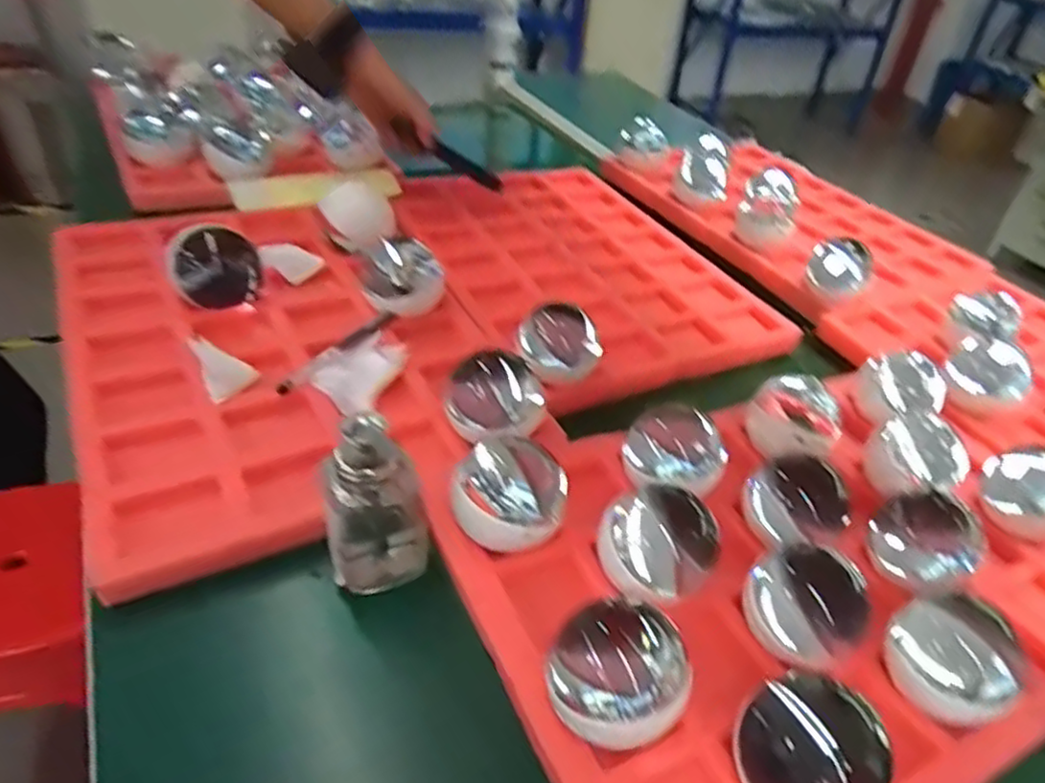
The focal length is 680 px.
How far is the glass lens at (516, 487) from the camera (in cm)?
45.3
